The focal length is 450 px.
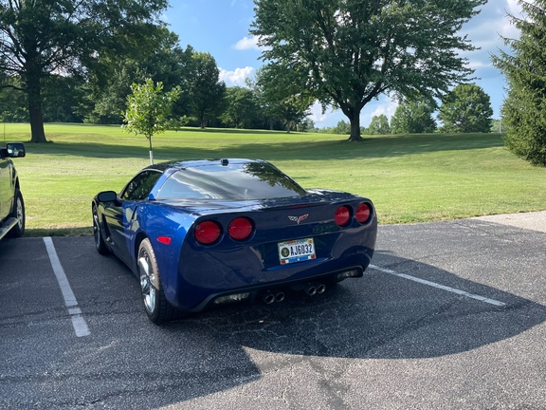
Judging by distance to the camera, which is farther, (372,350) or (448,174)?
(448,174)

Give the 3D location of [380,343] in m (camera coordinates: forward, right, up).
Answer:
(3.42, 0.82, -1.05)

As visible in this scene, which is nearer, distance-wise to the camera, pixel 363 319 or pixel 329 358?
pixel 329 358

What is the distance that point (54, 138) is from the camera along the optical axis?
158 ft

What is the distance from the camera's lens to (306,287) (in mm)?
3805

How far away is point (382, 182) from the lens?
1681cm

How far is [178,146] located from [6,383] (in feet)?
140

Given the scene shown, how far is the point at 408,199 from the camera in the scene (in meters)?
11.6

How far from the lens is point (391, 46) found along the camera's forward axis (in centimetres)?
3680

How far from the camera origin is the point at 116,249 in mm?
5215

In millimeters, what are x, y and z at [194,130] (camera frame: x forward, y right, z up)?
(69865, -12082, 11504)

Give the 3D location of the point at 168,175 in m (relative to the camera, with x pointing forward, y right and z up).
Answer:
(4.64, -1.07, 0.31)

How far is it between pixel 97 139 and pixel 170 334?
49.4 m

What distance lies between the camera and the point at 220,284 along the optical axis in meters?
3.42

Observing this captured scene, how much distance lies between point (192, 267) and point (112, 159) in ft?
93.1

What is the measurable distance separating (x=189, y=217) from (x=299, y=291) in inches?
52.2

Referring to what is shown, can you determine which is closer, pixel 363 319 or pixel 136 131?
pixel 363 319

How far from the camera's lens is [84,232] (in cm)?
781

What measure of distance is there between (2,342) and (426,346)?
10.7 feet

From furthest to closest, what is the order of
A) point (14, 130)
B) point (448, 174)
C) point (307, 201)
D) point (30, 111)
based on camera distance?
1. point (14, 130)
2. point (30, 111)
3. point (448, 174)
4. point (307, 201)

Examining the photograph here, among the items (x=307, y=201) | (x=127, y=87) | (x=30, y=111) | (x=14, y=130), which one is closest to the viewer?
(x=307, y=201)

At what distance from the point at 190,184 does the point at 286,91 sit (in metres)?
36.9

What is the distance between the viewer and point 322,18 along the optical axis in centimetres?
3883
